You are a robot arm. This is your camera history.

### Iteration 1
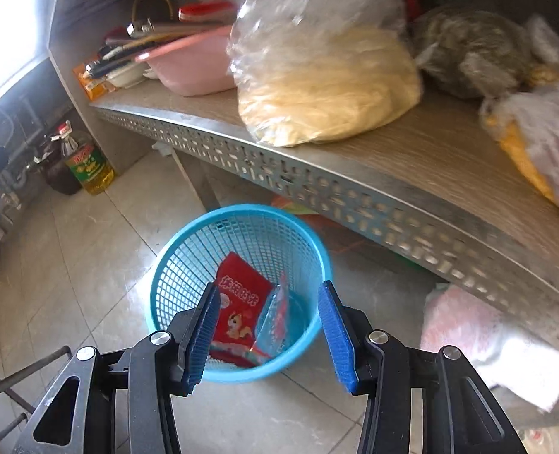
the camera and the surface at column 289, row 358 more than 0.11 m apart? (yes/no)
Yes.
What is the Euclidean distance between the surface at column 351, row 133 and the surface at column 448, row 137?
0.098 m.
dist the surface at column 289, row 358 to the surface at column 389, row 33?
0.352 m.
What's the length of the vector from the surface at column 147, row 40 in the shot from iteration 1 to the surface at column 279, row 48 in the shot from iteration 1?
0.289 m.
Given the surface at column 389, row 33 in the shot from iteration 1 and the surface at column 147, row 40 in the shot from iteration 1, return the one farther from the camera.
The surface at column 147, row 40 in the shot from iteration 1.

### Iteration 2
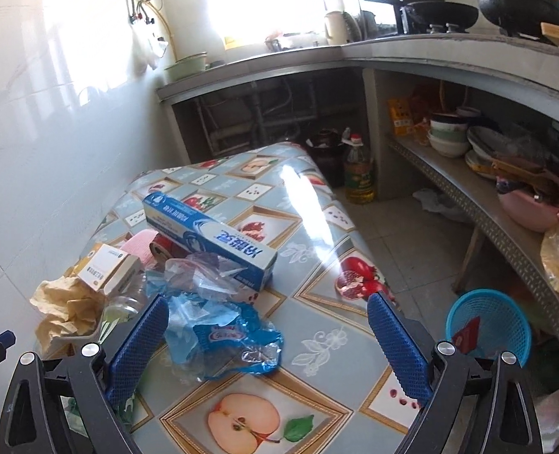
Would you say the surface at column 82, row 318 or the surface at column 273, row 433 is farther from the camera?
The surface at column 82, row 318.
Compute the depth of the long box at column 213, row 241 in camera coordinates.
0.296 m.

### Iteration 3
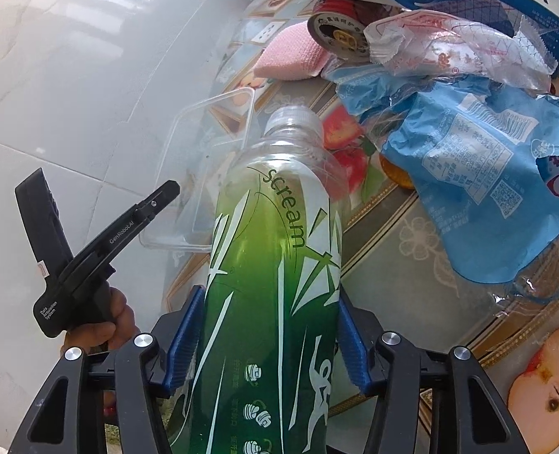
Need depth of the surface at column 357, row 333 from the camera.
0.084 m.
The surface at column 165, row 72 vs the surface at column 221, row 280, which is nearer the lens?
The surface at column 221, row 280.
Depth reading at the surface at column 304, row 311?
0.089 m.
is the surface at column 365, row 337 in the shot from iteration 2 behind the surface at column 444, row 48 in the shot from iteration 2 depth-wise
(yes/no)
No.

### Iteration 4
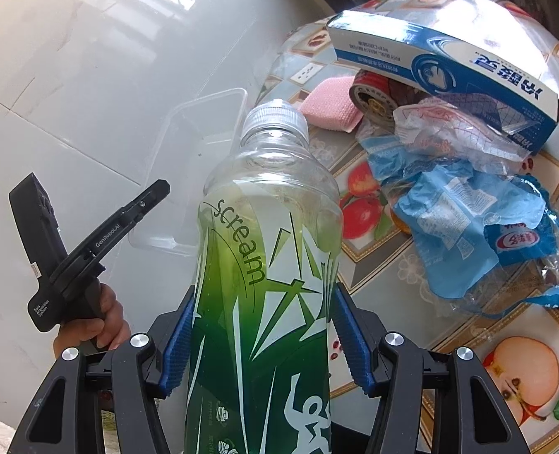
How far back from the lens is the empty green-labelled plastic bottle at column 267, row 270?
0.090 m.
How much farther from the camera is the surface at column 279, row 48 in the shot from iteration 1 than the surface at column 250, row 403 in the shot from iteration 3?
0.083 m.

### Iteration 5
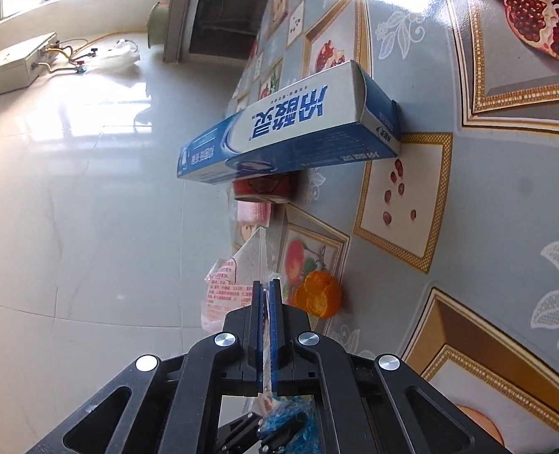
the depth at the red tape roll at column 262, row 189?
0.230 m.

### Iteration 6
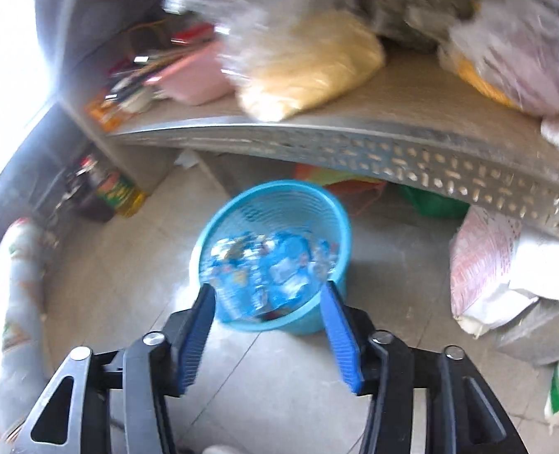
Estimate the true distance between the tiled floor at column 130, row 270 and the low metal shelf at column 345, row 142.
0.848 m.
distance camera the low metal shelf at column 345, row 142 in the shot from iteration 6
0.222 m.
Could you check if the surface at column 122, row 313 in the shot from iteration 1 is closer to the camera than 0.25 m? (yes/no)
No.
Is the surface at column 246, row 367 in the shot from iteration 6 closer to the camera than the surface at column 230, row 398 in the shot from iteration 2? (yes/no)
No.
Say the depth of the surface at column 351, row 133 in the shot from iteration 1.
0.200 m.
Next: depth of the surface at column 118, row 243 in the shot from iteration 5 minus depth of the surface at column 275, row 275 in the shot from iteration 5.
0.184 m.
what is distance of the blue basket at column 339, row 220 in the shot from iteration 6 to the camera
0.336 m.
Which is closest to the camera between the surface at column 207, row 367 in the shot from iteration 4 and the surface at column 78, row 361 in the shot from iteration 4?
The surface at column 78, row 361 in the shot from iteration 4.
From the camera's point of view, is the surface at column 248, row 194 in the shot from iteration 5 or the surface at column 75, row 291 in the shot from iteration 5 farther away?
The surface at column 75, row 291 in the shot from iteration 5.
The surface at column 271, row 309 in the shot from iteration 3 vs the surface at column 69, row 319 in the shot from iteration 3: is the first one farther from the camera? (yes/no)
No.
